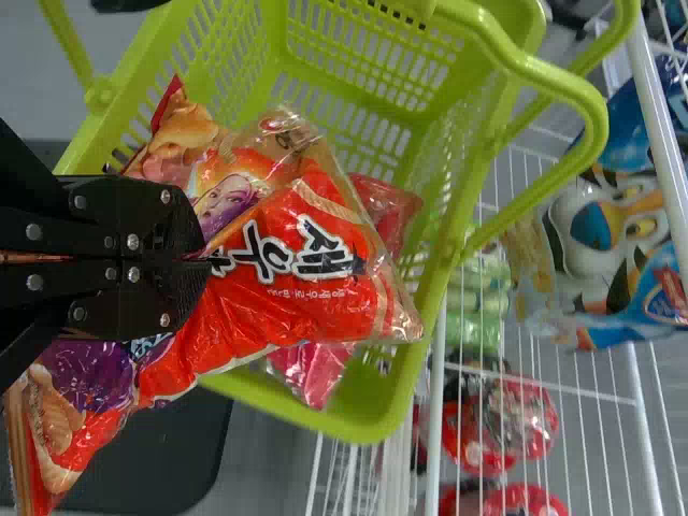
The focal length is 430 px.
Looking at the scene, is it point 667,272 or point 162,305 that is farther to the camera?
point 667,272

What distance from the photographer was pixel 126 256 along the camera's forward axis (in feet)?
0.412

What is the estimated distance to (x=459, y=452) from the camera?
22.94 inches

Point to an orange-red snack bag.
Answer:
(313, 270)

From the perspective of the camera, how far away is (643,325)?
37.9 centimetres

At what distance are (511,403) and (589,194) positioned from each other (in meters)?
0.264

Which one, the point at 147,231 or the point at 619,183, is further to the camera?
the point at 619,183

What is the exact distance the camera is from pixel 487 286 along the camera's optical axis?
75.1cm

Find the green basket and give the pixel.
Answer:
[392, 392]

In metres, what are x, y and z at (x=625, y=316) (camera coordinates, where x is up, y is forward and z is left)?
(-0.056, 0.387, -0.254)

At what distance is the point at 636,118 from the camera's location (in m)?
0.397

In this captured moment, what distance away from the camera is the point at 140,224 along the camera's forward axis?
131 mm

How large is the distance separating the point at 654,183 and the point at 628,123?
67mm

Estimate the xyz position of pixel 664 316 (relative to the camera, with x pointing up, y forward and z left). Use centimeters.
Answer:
(-5.2, 35.8, -27.0)

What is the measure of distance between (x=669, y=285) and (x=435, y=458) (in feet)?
0.834

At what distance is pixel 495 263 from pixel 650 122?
545mm

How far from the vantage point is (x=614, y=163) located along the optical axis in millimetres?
414

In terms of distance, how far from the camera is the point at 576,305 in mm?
417

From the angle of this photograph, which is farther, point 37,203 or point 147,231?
point 147,231
